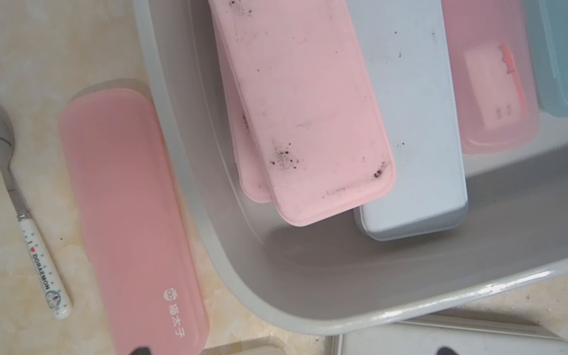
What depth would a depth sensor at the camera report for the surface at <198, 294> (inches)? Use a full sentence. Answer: The camera sees the surface at <198, 294> at a depth of 10.7 in.
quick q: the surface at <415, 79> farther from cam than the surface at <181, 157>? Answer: yep
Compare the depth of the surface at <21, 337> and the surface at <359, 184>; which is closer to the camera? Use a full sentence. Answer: For the surface at <21, 337> versus the surface at <359, 184>, closer to the camera is the surface at <359, 184>.
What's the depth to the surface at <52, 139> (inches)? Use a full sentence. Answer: Along the camera's viewing axis, the surface at <52, 139> is 10.7 in out.
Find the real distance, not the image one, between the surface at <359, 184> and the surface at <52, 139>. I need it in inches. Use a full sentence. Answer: A string stretched from the surface at <359, 184> to the surface at <52, 139> would measure 9.9 in.
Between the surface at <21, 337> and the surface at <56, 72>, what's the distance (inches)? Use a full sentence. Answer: The straight-line distance between the surface at <21, 337> and the surface at <56, 72> is 8.2 in.
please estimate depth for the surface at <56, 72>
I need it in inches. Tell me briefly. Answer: The depth of the surface at <56, 72> is 10.6 in.
